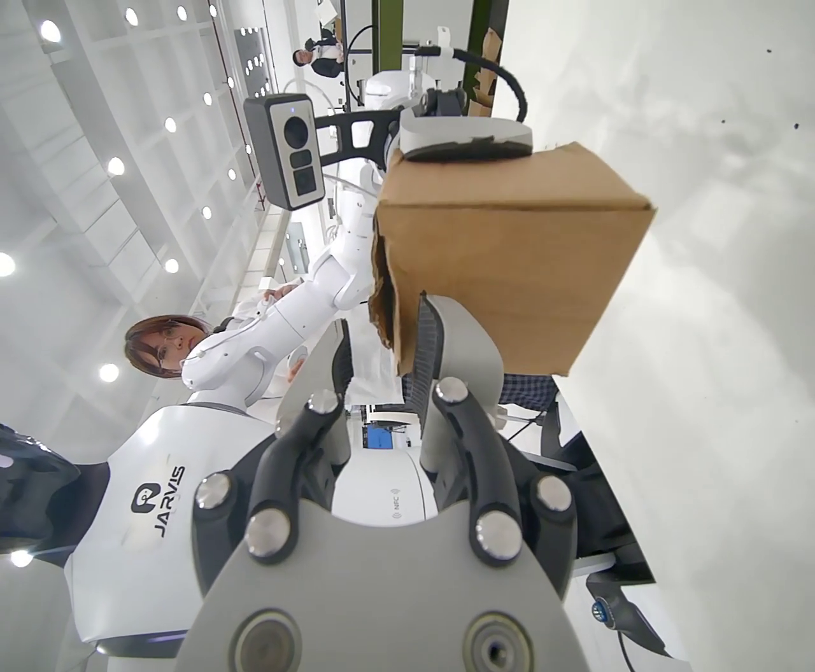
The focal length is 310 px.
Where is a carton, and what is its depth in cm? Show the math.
Pixel: (510, 255)
Opposite edges: (390, 273), (635, 253)
Size in the image = sqrt((635 - 390)^2 + (273 - 253)^2) = 246 px
Real size ≈ 8.7 cm
Depth = focal length * real size / size in the image = 310 * 8.7 / 246 = 11.0 cm
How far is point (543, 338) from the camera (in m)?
0.13
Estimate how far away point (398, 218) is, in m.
0.10
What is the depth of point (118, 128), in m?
3.22
